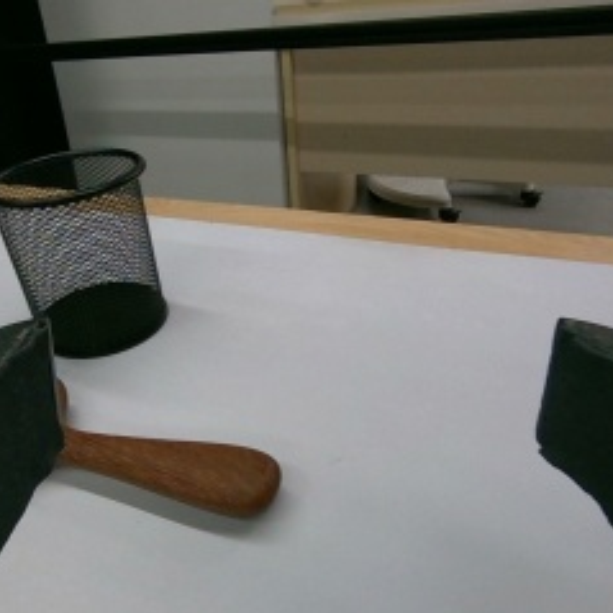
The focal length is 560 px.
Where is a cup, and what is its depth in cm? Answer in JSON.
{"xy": [65, 198], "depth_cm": 27.3}
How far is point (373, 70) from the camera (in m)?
1.338
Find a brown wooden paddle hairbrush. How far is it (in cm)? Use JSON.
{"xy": [216, 475], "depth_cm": 21.5}
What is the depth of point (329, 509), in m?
0.218
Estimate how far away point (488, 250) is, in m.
0.439
